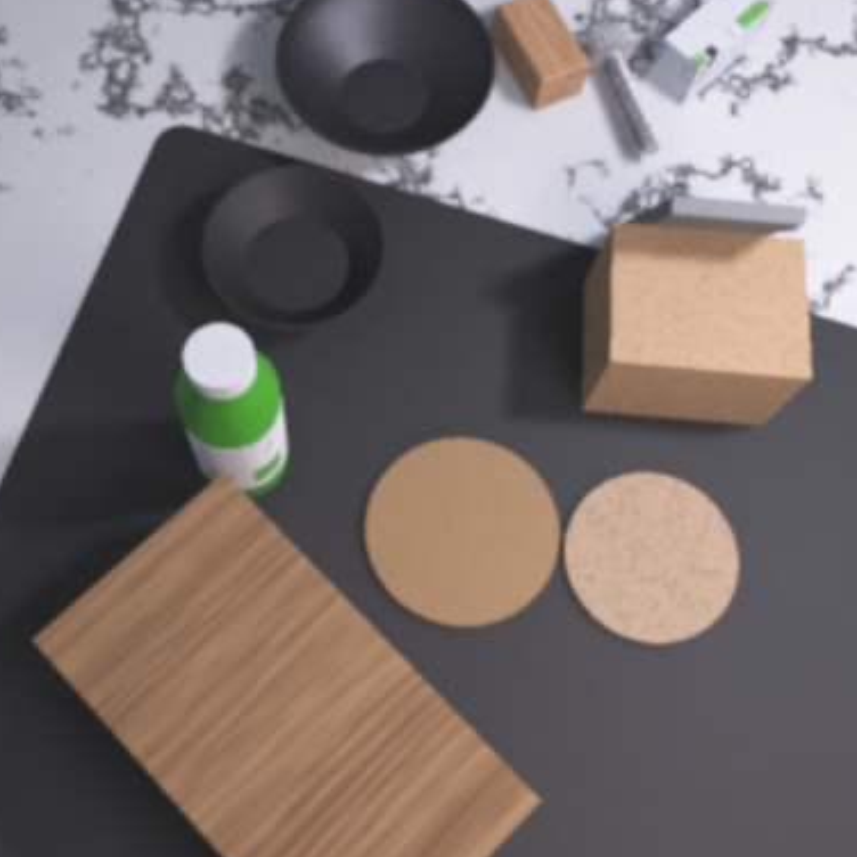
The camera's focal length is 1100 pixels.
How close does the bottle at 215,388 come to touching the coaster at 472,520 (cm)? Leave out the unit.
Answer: 5.0
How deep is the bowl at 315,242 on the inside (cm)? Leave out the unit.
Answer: 2.1
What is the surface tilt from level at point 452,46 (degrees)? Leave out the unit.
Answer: 40
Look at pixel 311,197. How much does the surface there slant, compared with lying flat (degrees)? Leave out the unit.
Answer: 47
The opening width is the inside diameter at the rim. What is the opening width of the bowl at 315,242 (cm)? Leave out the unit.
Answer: 9.8
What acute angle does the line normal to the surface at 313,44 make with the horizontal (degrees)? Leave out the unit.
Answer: 49
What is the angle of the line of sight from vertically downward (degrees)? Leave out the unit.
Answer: 21
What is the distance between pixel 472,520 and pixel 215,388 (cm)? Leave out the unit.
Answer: 18.0
